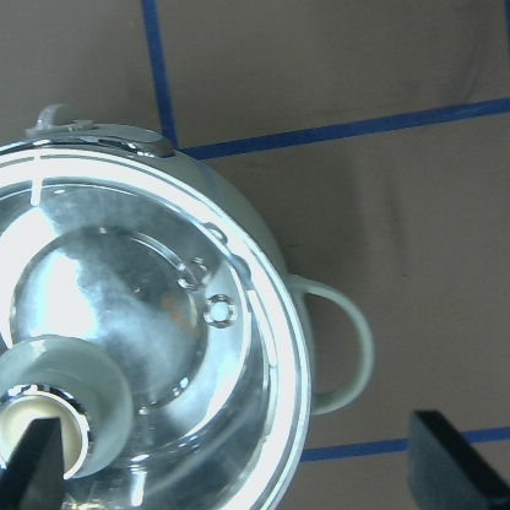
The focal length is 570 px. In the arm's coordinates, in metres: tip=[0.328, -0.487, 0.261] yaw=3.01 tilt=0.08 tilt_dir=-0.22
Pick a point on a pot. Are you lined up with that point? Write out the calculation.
Pot: pixel (83, 280)
Going straight down, the gripper lands at: (234, 299)
Gap right in the image: about -0.090 m
Gap up in the image: about 0.005 m
Image right, in the arm's axes = (cos(yaw), sin(yaw)) = (cos(3.01), sin(3.01)) = (-0.991, 0.131)
Image up, in the arm's axes = (-sin(yaw), cos(yaw)) = (-0.131, -0.991)
Move = gap right * image right + gap up * image up = -0.090 * (-0.991, 0.131) + 0.005 * (-0.131, -0.991) = (0.089, -0.017) m
Target = tip + move = (0.328, -0.487) + (0.089, -0.017) = (0.417, -0.504) m
Length of the move = sqrt(0.089^2 + (-0.017)^2) = 0.091 m
Lined up (within 0.02 m)? 0.091 >= 0.02, so no
